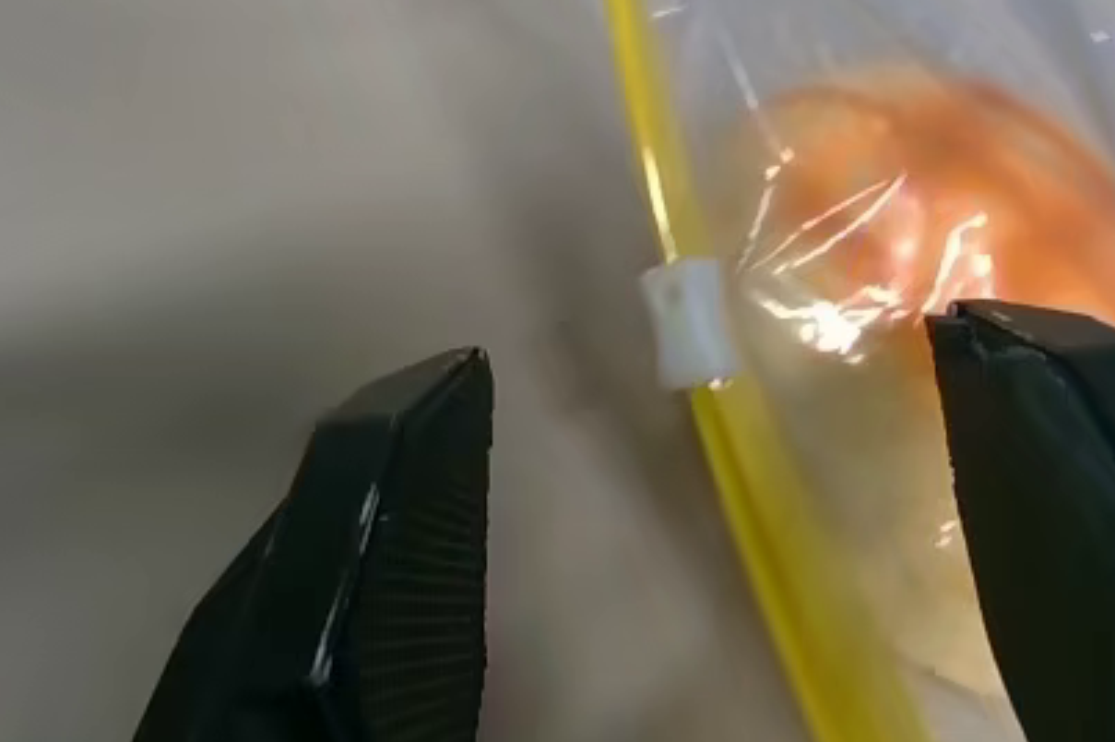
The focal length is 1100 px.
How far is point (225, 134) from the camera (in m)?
0.125
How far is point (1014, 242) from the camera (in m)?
0.134
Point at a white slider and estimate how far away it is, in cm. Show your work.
Location: (687, 322)
Edges: (678, 262), (703, 385)
Apparent span = √((703 - 678)² + (385 - 262)²) = 126 px
Real span ≈ 1.4 cm
Distance from the camera = focal length × real span / apparent span = 1100 × 1.4 / 126 = 12.2 cm
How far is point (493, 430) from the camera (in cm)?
12.0
